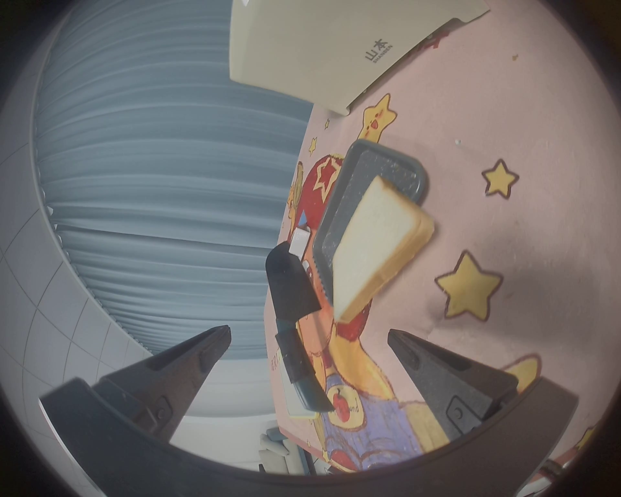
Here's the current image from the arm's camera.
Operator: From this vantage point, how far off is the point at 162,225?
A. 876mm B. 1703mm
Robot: A
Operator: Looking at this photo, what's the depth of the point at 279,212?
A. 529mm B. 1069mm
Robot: B
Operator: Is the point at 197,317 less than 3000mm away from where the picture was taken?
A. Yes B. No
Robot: A
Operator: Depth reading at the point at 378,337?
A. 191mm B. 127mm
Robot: B
